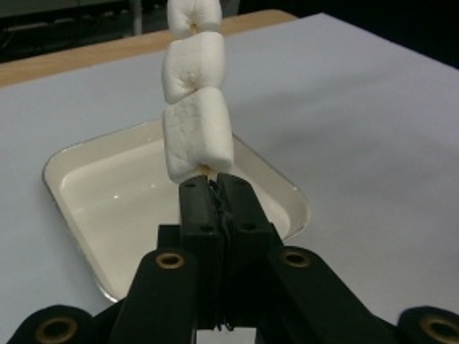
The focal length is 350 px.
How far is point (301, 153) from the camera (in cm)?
30.7
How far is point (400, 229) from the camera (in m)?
0.25
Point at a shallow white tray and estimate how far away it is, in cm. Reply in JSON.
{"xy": [113, 188], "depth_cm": 26.3}
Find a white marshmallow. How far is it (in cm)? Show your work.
Position in the image: (197, 124)
Opposite edges: (191, 94), (202, 172)
Size in pixels = √((202 - 191)² + (172 - 94)²) = 79 px
Actual size ≈ 2.5 cm
Depth = focal length × actual size / size in pixels = 350 × 2.5 / 79 = 11.1 cm
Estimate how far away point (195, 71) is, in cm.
10.9
